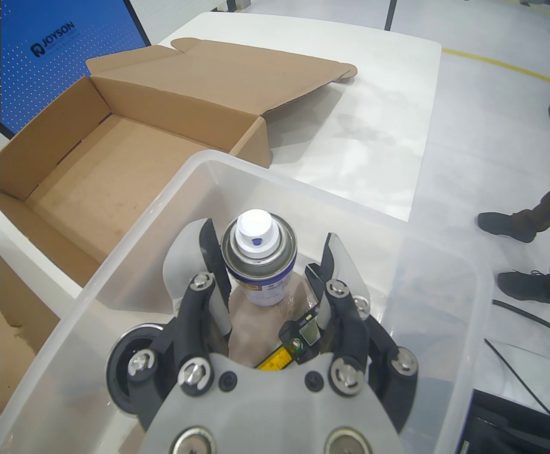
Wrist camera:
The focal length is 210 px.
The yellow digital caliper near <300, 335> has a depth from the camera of 16.7 cm.
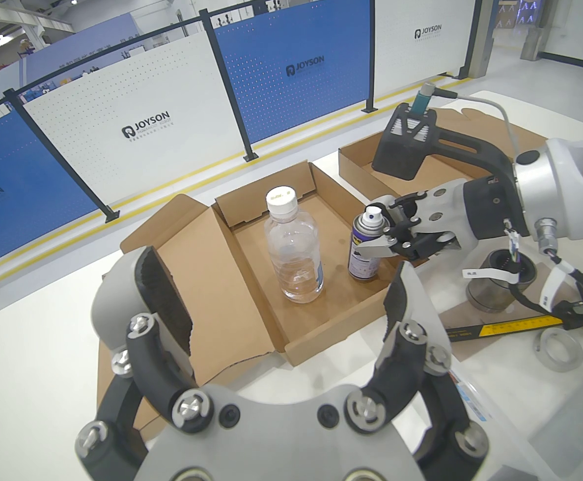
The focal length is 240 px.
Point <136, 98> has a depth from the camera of 176.2 cm.
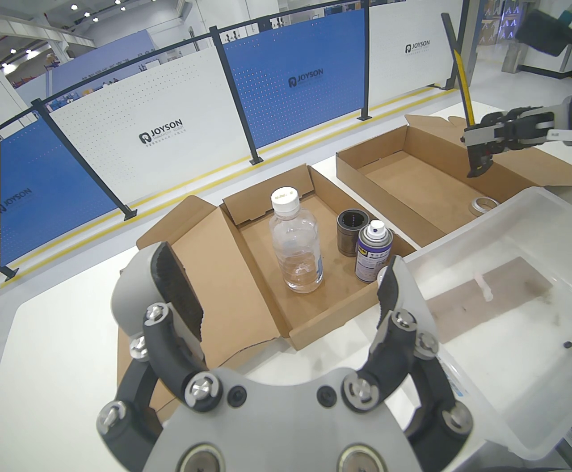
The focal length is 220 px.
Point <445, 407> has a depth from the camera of 6.2 cm.
